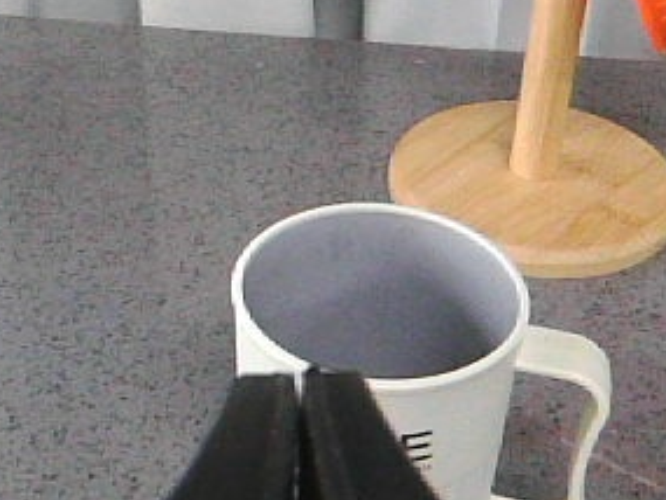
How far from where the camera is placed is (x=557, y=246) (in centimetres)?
48.7

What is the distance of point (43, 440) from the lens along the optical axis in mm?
404

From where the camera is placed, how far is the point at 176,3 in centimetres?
66.6

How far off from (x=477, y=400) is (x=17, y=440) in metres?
0.179

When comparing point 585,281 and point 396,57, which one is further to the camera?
point 396,57

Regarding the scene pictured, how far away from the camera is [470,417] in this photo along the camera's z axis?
31.0 centimetres

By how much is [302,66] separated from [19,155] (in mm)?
168

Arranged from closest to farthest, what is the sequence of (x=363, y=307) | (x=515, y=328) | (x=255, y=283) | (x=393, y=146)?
(x=515, y=328)
(x=255, y=283)
(x=363, y=307)
(x=393, y=146)

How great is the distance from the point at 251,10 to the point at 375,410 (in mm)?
577

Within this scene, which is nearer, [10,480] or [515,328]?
[515,328]

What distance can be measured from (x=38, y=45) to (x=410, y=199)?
255 mm

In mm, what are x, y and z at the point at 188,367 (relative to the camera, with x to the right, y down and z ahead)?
(-55, 44, 436)

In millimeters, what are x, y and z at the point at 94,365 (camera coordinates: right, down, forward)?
(-90, 44, 435)

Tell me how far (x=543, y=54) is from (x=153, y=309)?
0.197 meters

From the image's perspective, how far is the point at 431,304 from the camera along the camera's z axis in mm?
366

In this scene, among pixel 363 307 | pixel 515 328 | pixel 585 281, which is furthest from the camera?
pixel 585 281

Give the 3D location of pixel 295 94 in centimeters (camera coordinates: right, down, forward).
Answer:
(-2.0, -8.3, 60.6)

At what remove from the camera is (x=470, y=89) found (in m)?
0.618

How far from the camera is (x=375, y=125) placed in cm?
58.5

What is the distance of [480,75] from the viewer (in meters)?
0.630

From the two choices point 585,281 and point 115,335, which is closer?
point 115,335

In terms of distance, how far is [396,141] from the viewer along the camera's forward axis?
57.3 cm
